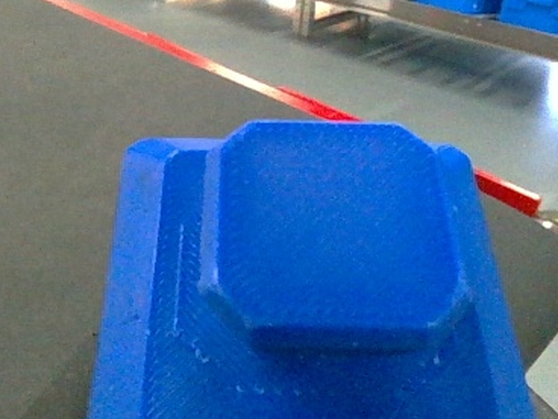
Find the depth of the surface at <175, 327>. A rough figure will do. Approx. 6 cm.
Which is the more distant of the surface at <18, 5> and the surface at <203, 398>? The surface at <18, 5>.
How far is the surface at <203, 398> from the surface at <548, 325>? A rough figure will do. Approx. 47 cm.
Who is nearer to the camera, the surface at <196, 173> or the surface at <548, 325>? The surface at <196, 173>.
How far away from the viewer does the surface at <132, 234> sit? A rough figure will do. Approx. 7 cm.
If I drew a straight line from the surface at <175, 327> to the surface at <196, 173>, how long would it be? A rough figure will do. Approx. 2 cm.
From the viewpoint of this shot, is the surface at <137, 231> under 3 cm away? No.
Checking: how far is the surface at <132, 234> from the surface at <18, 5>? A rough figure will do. Approx. 105 cm.
